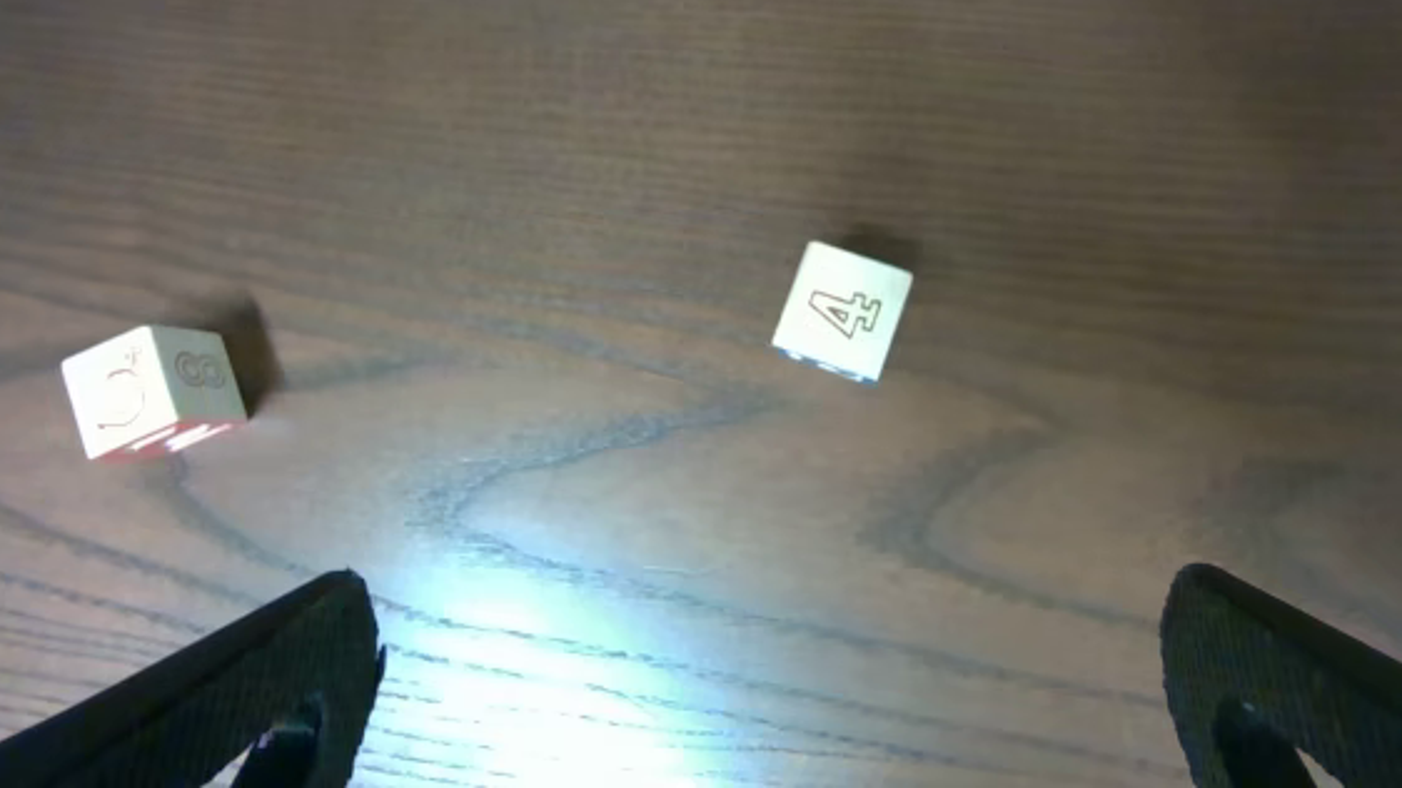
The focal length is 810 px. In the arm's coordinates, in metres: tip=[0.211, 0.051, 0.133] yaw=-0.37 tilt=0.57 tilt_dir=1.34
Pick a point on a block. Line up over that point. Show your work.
Block: at (150, 385)
Going straight down, the gripper lands at: (801, 522)
Offset right in the picture ~ -0.185 m
Offset up in the picture ~ 0.037 m
Picture right, in the arm's axes = (cos(yaw), sin(yaw)) = (cos(-0.37), sin(-0.37)) = (0.932, -0.362)
Picture up, in the arm's axes = (-sin(yaw), cos(yaw)) = (0.362, 0.932)
Move = offset right * picture right + offset up * picture up = -0.185 * (0.932, -0.362) + 0.037 * (0.362, 0.932) = (-0.159, 0.101) m
Target = tip + move = (0.211, 0.051) + (-0.159, 0.101) = (0.052, 0.152) m
Length of the move = sqrt((-0.159)**2 + 0.101**2) = 0.188 m
Already lined up (within 0.02 m)? 0.188 >= 0.02, so no
